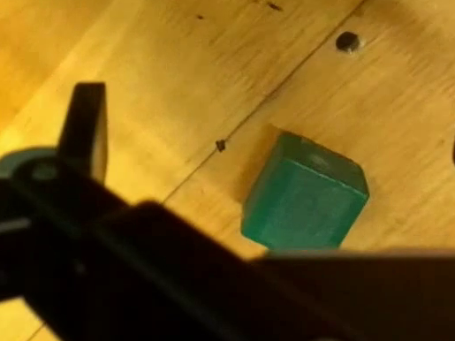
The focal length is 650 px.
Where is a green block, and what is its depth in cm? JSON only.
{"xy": [309, 195], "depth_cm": 26.7}
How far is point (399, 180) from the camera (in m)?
0.278
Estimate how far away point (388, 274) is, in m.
0.094
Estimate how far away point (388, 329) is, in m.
0.083
